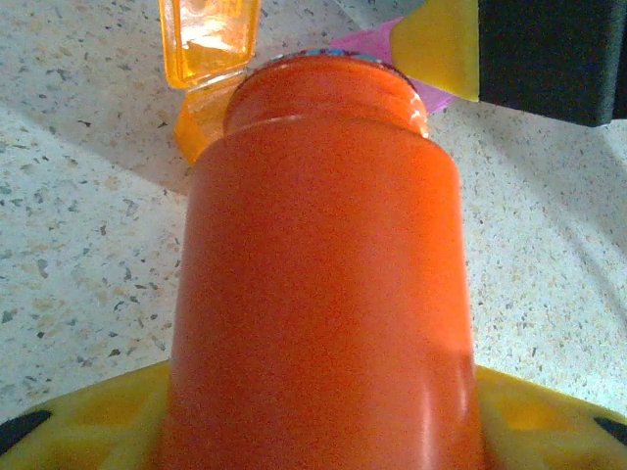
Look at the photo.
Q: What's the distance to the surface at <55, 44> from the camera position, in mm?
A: About 110 mm.
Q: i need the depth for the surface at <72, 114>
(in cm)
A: 10.9 cm.
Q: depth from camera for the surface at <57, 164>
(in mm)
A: About 105 mm.
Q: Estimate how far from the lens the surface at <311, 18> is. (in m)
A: 0.160 m or so.
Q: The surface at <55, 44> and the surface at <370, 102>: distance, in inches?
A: Somewhere around 4.0 in.
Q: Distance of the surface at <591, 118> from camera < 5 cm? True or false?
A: False
